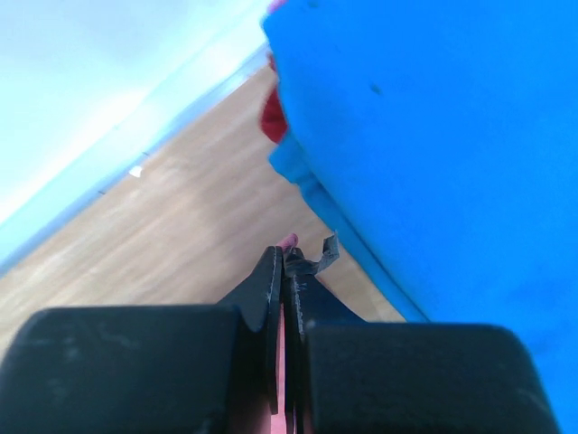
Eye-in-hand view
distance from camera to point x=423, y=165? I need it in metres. 0.109 metres
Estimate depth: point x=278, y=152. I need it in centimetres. 13.8 centimetres
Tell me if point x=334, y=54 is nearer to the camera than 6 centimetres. No
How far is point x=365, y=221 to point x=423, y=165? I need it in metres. 0.025 metres
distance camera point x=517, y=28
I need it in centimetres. 10.6 centimetres
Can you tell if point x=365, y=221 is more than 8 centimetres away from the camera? Yes
